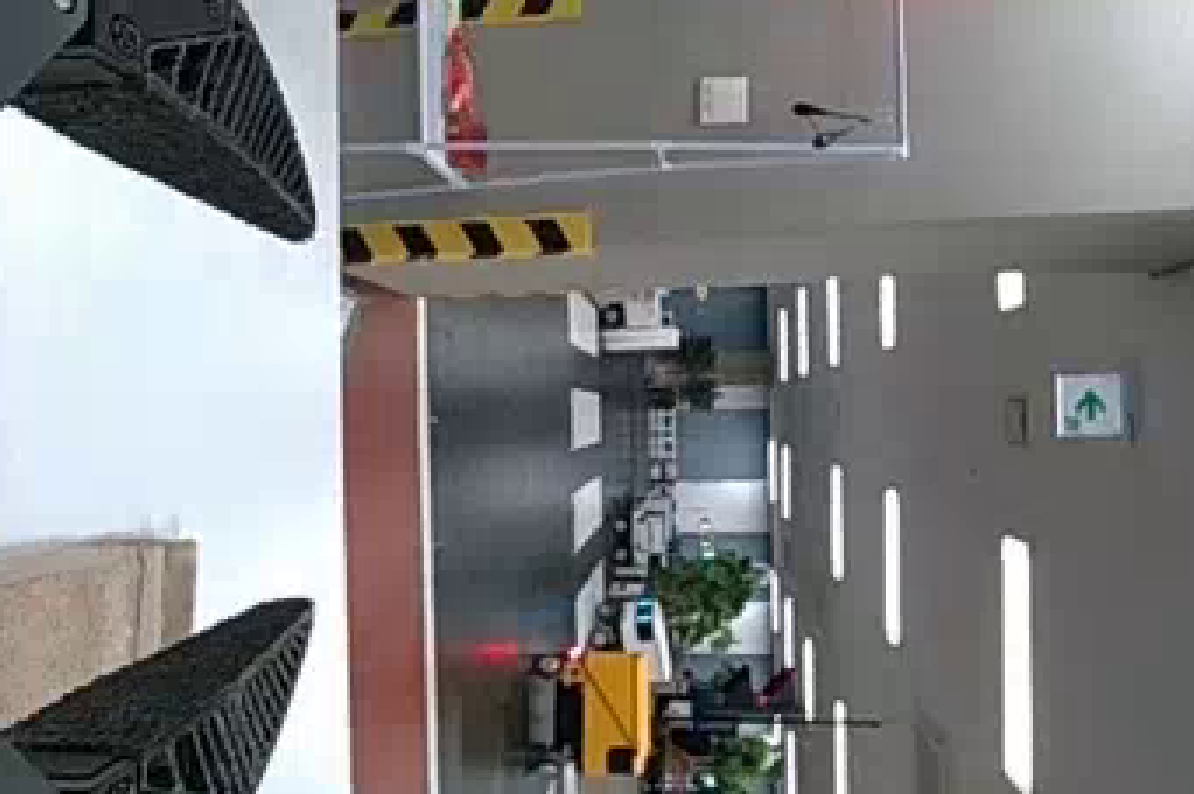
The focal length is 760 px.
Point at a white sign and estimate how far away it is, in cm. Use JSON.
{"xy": [1115, 407], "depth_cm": 275.2}
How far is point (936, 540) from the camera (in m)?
5.132
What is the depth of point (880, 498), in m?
6.643
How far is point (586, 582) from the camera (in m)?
7.469
